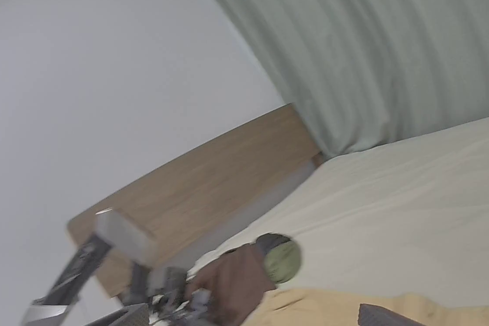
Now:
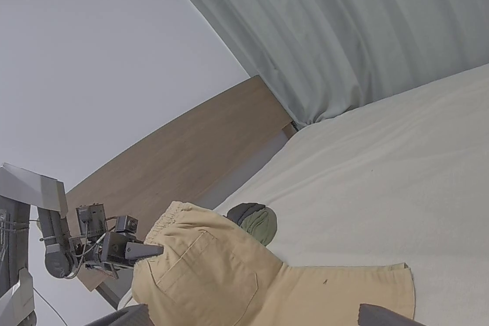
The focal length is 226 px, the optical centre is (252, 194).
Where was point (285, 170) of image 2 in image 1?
[312, 202]
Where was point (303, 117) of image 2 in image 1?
[332, 148]
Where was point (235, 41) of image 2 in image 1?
[272, 68]
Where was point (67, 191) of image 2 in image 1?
[99, 200]
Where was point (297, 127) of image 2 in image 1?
[325, 157]
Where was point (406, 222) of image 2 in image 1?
[427, 273]
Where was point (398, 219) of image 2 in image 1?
[420, 269]
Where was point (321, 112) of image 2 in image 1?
[350, 145]
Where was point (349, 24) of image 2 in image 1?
[384, 62]
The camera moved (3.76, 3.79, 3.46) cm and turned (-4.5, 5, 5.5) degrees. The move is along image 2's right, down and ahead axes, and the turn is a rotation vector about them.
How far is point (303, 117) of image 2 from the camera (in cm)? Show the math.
Same point in image 1: (332, 148)
Lens distortion: small
With the camera's turn undone = (332, 148) rotated by (4.5, -5, -5.5) degrees = (306, 124)
Shift in y = 124 - 117 = 7 px, too small to triangulate
Estimated depth ≈ 142.5 cm
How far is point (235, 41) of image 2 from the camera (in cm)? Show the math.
Same point in image 1: (272, 68)
Lens distortion: too large to triangulate
Estimated depth ≈ 129.0 cm
